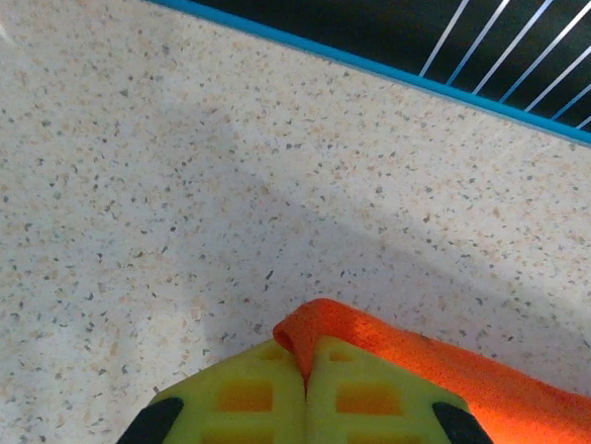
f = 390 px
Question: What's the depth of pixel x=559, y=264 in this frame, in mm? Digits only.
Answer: 202

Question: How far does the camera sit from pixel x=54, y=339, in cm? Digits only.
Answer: 15.9

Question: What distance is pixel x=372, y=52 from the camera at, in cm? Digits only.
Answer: 24.3

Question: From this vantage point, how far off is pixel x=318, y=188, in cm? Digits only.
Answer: 19.9

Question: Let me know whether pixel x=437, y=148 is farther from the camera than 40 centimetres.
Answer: No.

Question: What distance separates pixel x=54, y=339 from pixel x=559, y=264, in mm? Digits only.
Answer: 240

